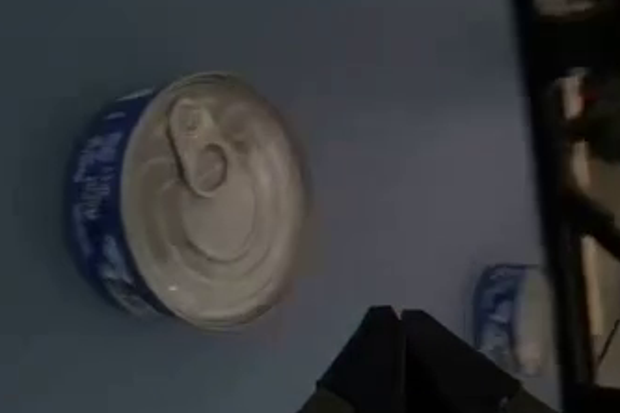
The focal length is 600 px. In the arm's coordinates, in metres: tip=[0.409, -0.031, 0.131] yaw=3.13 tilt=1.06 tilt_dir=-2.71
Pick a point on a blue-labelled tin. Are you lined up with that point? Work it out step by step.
Blue-labelled tin: at (198, 194)
Going straight down, the gripper lands at: (10, 302)
Gap right in the picture ≈ 0.044 m
Gap up in the picture ≈ 0.035 m
Picture right, in the arm's axes = (cos(yaw), sin(yaw)) = (cos(3.13), sin(3.13)) = (-1.000, 0.012)
Picture up, in the arm's axes = (-sin(yaw), cos(yaw)) = (-0.012, -1.000)
Move = gap right × picture right + gap up × picture up = 0.044 × (-1.000, 0.012) + 0.035 × (-0.012, -1.000) = (-0.044, -0.034) m
Goal = tip + move = (0.409, -0.031) + (-0.044, -0.034) = (0.365, -0.065) m
Length of the move = √((-0.044)² + (-0.034)²) = 0.056 m
Lined up (within 0.02 m)? 0.056 ≥ 0.02, so no
